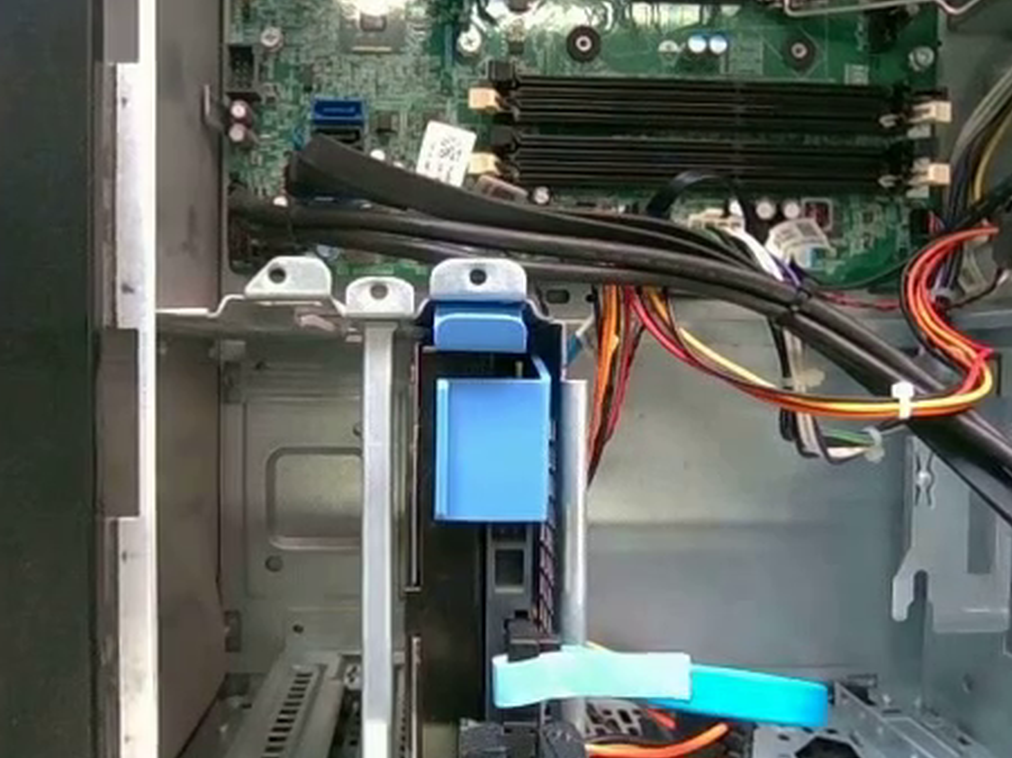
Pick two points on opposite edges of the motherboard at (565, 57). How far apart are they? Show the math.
True size: about 23.9 cm
Edge pixels: (227, 48), (933, 67)
Size in pixels = sqrt((933 - 227)^2 + (67 - 48)^2) = 706 px
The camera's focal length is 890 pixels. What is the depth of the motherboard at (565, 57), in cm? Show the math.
Distance from the camera = focal length * true size / size in pixels = 890 * 23.9 / 706 = 30.1 cm
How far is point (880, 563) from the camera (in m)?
0.33
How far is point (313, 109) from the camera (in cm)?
29.0
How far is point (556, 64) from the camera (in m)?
0.30
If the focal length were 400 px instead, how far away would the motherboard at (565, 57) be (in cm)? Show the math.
Distance from the camera = focal length * true size / size in pixels = 400 * 23.9 / 706 = 13.5 cm
